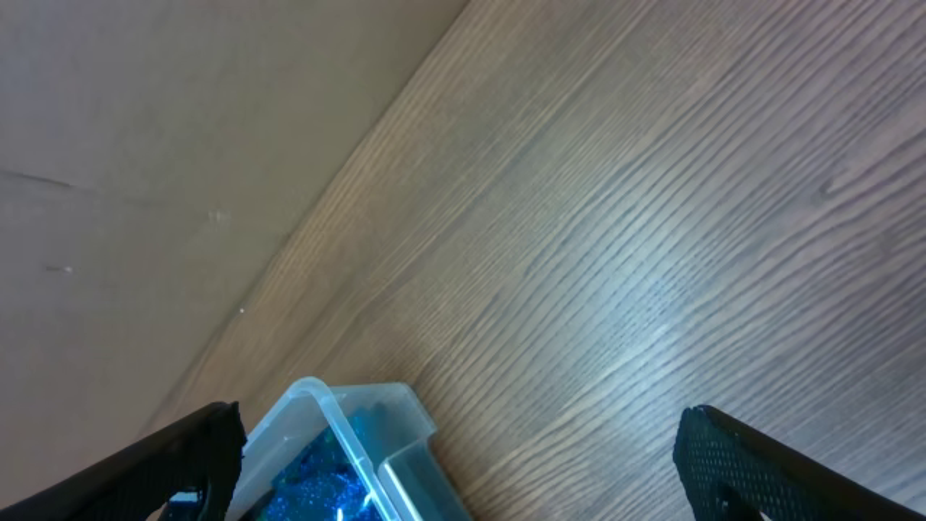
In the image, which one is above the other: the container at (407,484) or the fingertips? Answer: The fingertips
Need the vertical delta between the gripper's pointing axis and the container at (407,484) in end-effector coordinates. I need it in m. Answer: down: 0.265
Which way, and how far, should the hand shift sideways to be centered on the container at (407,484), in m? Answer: left: 0.045
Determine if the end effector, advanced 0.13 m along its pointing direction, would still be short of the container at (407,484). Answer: Yes
